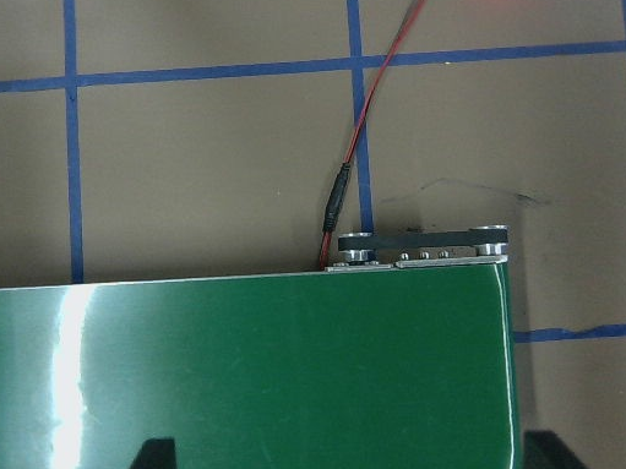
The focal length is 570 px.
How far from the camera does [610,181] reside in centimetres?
48.0

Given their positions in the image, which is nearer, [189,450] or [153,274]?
[189,450]

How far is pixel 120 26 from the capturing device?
47.9 cm

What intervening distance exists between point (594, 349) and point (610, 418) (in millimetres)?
58

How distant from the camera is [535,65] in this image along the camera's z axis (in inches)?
19.06

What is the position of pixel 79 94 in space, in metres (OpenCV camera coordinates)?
(-0.198, -0.118, 0.476)

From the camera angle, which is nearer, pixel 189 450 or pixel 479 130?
pixel 189 450

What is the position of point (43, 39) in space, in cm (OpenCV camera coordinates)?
(-22.9, -16.5, 47.7)

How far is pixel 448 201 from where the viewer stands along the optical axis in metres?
0.477

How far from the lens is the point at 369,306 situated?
409mm

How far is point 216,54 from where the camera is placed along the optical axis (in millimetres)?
480

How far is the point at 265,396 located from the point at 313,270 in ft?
0.372

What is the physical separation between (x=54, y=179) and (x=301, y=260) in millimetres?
218

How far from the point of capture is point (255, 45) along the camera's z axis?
0.481 metres

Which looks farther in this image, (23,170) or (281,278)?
(23,170)

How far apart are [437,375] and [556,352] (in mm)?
130

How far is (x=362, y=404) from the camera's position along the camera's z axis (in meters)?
0.406

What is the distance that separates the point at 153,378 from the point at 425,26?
1.182ft

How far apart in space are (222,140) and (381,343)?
0.213 m

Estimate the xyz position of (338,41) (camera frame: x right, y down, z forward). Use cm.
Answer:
(2.2, -16.5, 48.2)

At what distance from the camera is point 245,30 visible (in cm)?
48.1
